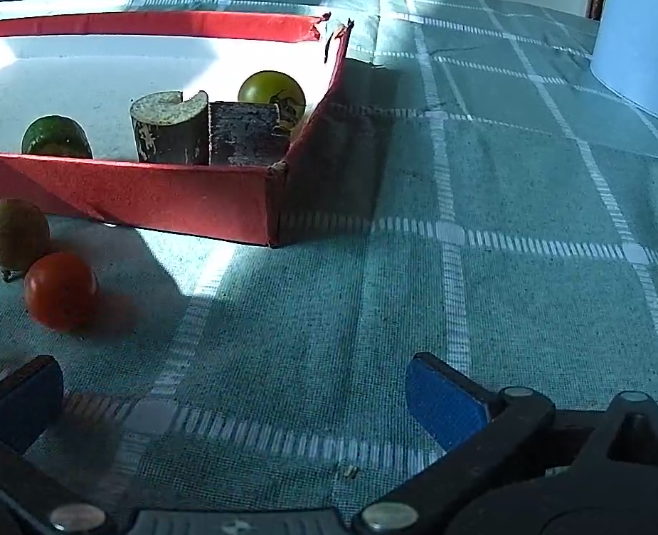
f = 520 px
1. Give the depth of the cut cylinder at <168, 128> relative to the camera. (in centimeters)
20.9
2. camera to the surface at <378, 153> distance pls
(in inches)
10.3
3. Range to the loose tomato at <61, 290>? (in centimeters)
15.4
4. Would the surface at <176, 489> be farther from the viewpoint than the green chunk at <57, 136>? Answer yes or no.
No.
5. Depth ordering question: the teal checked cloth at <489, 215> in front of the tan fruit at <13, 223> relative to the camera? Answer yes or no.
No.
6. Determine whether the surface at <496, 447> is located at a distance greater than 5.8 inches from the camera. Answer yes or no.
No.
